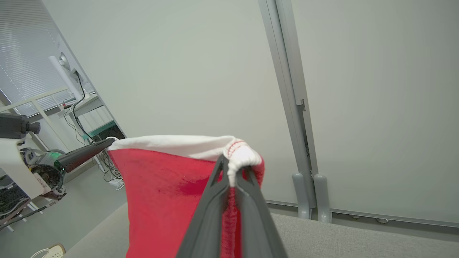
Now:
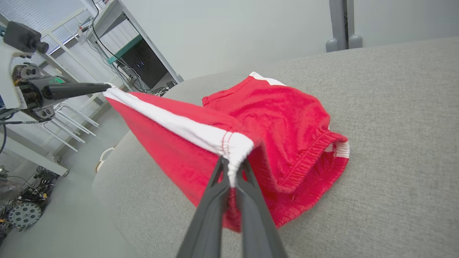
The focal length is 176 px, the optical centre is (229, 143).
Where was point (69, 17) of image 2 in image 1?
[60, 89]
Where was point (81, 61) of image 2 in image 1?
[57, 129]
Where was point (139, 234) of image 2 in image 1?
out of view
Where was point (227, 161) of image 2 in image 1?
on the gripper
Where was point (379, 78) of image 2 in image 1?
out of view
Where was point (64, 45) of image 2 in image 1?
[44, 112]
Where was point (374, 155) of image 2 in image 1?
out of view
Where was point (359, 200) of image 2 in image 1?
out of view
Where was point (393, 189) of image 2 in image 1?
out of view
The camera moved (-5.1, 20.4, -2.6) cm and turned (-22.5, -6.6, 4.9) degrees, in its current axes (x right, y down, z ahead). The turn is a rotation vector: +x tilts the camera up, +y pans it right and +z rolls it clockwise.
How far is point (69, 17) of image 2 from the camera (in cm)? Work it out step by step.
In image 1: (60, 89)
Lens distortion: too large to triangulate
Estimated depth: about 209.6 cm
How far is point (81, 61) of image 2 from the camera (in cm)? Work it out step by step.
In image 1: (57, 129)
Lens distortion: too large to triangulate
Estimated depth: about 227.0 cm
